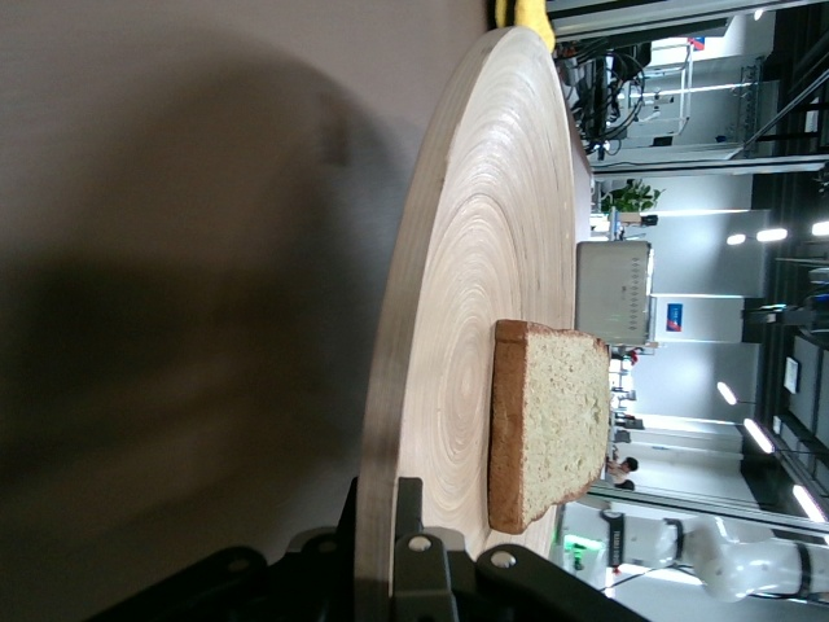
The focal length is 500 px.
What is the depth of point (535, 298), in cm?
29.3
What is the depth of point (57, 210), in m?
0.113
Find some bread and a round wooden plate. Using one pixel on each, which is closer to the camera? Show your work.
Bread: pixel (551, 382), depth ≈ 27.9 cm
Round wooden plate: pixel (485, 252), depth ≈ 22.9 cm
Compare the depths: 22.9 < 27.9
Closer to the camera: round wooden plate
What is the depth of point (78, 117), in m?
0.116
